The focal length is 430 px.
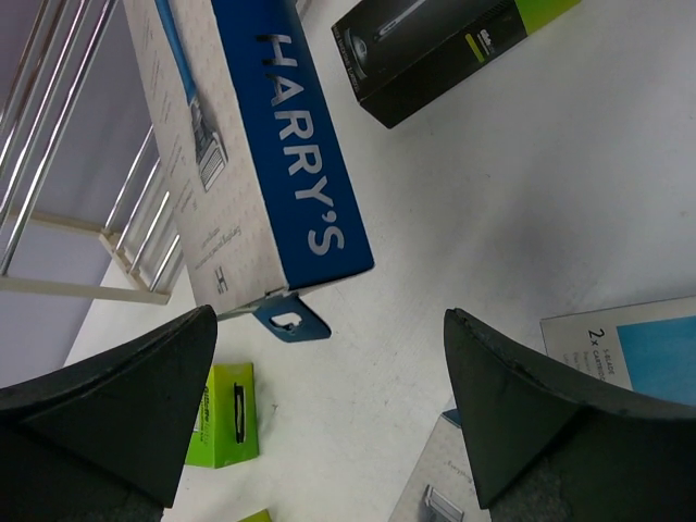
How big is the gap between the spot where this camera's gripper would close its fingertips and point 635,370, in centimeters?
19.7

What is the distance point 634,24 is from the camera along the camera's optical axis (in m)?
0.300

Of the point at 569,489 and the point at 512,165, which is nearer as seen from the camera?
the point at 569,489

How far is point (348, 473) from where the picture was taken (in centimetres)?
37.8

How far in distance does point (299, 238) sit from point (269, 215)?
0.011 metres

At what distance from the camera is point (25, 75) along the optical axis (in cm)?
48.3

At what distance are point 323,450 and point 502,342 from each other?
0.332 meters

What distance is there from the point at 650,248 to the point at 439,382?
17.5 cm

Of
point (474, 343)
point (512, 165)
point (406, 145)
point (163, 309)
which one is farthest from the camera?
point (163, 309)

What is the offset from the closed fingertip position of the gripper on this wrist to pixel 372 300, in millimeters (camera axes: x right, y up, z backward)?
(29, -15, -241)

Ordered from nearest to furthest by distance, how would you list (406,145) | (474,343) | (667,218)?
(474,343) → (667,218) → (406,145)

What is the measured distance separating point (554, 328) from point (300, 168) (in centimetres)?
20.7

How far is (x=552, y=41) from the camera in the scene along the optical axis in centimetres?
33.1

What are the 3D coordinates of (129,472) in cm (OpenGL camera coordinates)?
(-4.6, -4.4, -9.0)

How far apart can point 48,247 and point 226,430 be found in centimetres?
41.5

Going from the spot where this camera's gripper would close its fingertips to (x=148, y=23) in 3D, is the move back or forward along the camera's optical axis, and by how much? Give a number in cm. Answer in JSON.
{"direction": "forward", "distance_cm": 4.7}

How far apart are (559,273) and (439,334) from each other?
0.102 meters

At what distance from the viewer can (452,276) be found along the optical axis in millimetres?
350

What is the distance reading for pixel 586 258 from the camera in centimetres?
29.6

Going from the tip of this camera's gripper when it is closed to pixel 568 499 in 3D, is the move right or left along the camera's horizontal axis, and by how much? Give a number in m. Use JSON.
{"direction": "right", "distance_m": 0.042}

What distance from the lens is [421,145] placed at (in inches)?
15.18

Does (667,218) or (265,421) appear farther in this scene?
(265,421)

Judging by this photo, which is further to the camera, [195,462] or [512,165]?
[195,462]

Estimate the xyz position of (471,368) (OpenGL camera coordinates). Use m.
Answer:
(0.035, -0.028, -0.118)

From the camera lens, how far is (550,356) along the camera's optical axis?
26.5cm

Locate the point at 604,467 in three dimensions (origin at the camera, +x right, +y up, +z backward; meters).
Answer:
(0.036, -0.028, -0.059)

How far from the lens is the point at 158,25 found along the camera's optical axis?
0.603 ft
